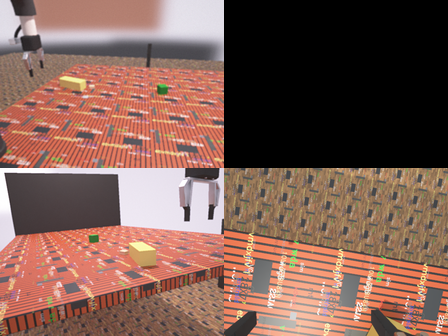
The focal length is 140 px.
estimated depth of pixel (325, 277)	0.249 m.
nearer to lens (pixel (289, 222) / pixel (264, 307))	Pixel (264, 307).
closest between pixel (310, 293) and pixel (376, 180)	Pixel (310, 293).
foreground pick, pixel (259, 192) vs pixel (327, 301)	Pixel (327, 301).
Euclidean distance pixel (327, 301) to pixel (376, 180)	1.029 m.
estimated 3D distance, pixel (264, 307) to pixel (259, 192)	0.961 m.
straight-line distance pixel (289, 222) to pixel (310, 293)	0.841 m.
